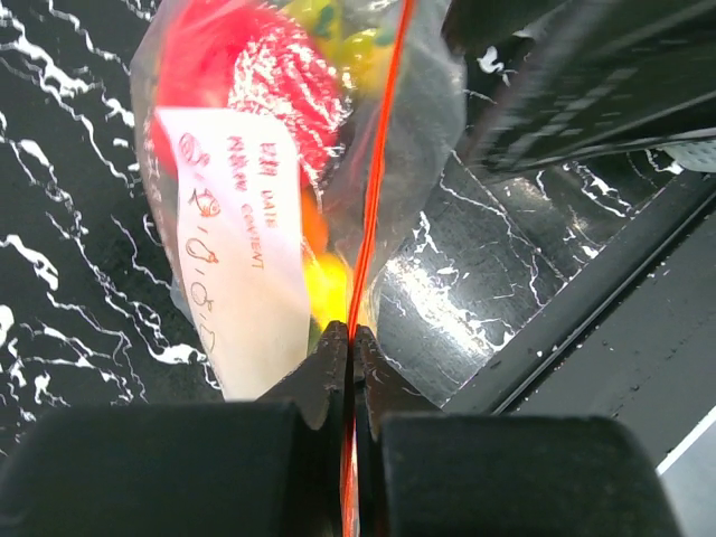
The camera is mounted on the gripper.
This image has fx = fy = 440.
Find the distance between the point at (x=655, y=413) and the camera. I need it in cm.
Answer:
35.8 centimetres
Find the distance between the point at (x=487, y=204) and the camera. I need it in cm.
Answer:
35.4 centimetres
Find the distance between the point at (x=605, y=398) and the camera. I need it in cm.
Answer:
35.6 centimetres
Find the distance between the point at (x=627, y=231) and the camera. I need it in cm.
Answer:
36.4 centimetres
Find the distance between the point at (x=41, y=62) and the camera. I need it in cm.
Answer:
33.0 centimetres
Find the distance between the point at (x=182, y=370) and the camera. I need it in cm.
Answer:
33.4 centimetres
